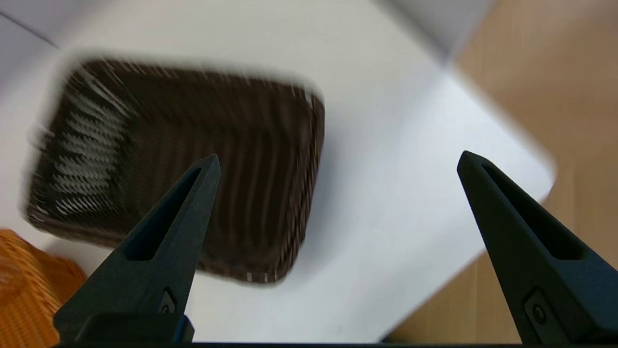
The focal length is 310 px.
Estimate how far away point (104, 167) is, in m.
0.389
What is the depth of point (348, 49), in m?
0.419
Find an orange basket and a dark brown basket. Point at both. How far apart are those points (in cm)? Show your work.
Orange basket: pixel (41, 278), depth ≈ 34.3 cm
Dark brown basket: pixel (147, 116), depth ≈ 41.4 cm
Difference in the image plane ≈ 20.9 cm
Depth difference = 41.4 - 34.3 = 7.1 cm
Distance = √(difference in the image plane² + depth difference²) = √(20.9² + 7.1²) = 22.1 cm
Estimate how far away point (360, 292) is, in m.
0.370
